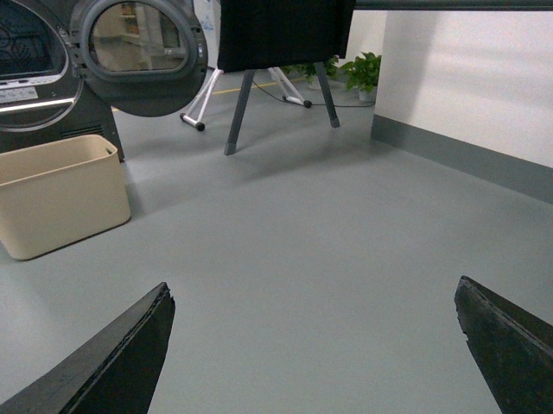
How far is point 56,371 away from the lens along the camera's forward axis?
0.066m

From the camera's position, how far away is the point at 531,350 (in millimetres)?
72

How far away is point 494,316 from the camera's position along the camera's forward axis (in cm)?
8.2

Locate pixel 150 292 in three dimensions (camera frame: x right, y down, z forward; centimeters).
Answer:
(-3.4, 2.2, 9.2)

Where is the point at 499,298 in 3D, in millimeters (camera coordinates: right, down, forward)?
(57, 23, 87)

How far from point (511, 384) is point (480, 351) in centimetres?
1.0

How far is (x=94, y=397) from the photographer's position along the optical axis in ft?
0.214

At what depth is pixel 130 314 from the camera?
82 millimetres

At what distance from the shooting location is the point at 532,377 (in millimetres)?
73

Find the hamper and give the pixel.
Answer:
(60, 192)

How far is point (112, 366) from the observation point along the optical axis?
0.070 m

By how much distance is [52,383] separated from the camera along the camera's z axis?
0.211ft
